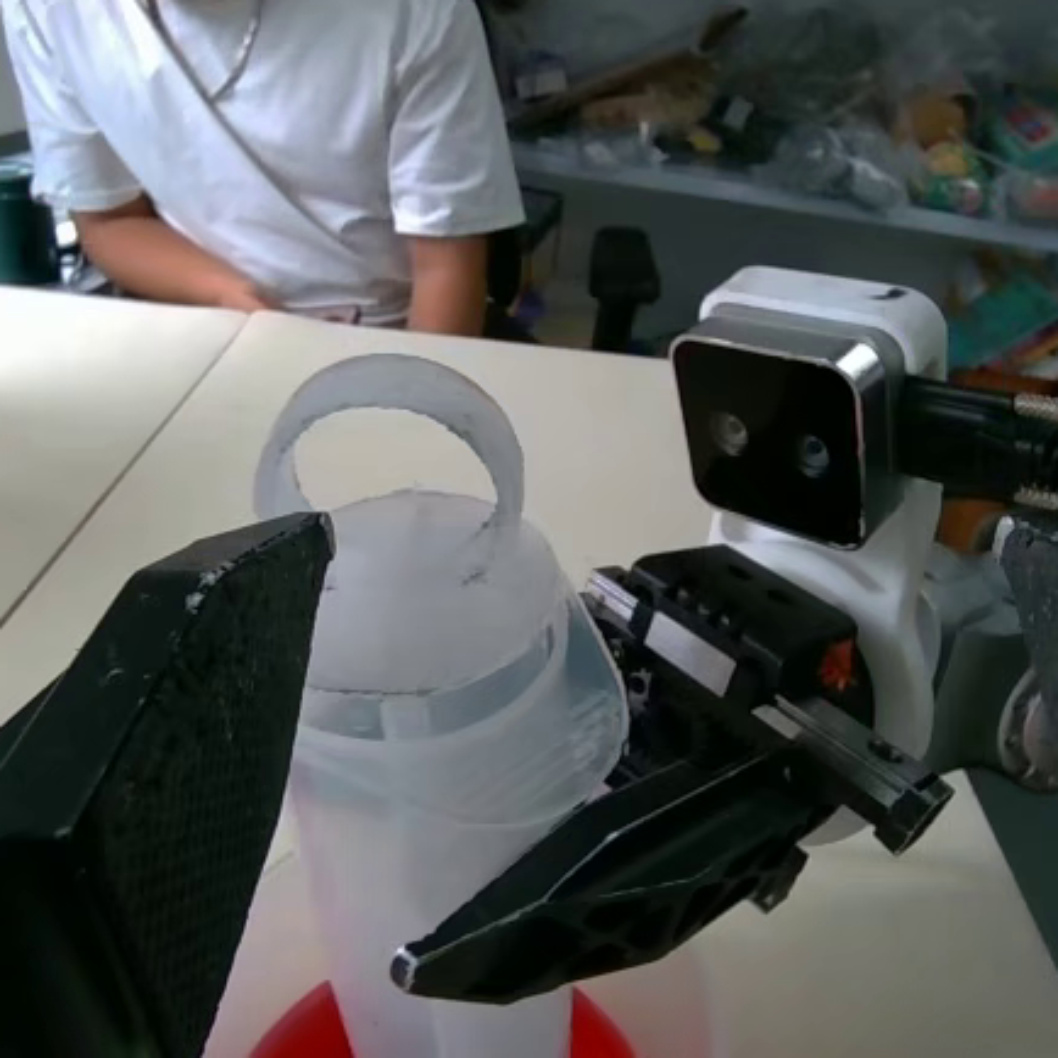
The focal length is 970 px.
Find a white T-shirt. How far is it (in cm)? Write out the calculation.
Location: (254, 110)
Edge pixels: (33, 145), (492, 85)
Apparent size = √((492 - 33)² + (145 - 85)²) = 463 px
Actual size ≈ 44.3 cm
Distance = focal length · actual size / apparent size = 970 · 44.3 / 463 = 92.8 cm
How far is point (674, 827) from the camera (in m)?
0.146
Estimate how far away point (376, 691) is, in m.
0.125
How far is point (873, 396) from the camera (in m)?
0.164
